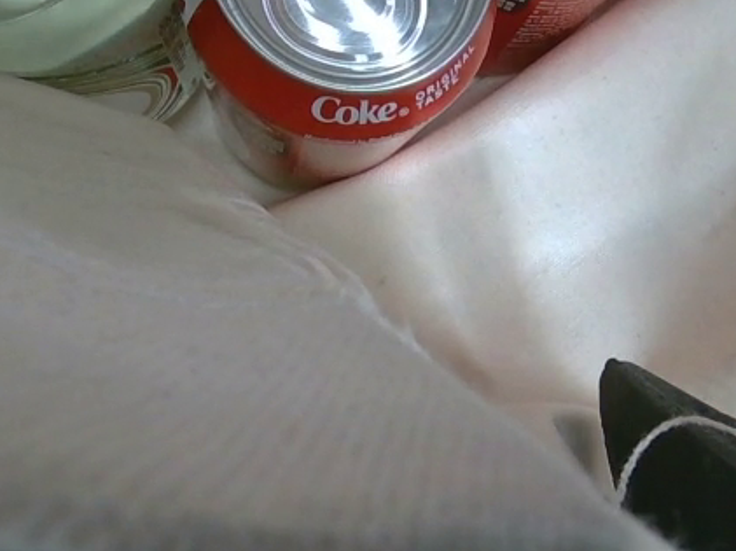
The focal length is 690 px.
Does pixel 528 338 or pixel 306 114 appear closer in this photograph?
pixel 306 114

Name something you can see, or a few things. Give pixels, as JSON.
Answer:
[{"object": "canvas", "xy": [207, 394]}]

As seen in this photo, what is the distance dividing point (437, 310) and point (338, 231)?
0.045 m

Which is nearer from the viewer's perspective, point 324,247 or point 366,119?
point 366,119

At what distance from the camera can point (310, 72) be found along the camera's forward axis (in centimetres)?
15.1

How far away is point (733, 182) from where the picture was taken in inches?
10.04

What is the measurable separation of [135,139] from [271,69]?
0.085 meters

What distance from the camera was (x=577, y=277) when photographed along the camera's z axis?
25.2 centimetres

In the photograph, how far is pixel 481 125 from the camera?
0.241 metres

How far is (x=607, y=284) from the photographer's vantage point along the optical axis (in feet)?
0.833

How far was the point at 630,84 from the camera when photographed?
23.2cm

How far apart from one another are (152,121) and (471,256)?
0.387 ft

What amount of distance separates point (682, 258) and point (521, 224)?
67 mm

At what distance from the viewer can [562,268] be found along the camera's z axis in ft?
0.824

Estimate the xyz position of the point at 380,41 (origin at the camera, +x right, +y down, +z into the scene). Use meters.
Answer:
(0.003, -0.051, 0.150)

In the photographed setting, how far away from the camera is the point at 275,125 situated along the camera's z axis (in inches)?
6.55

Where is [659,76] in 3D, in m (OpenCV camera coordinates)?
(0.101, -0.069, 0.230)
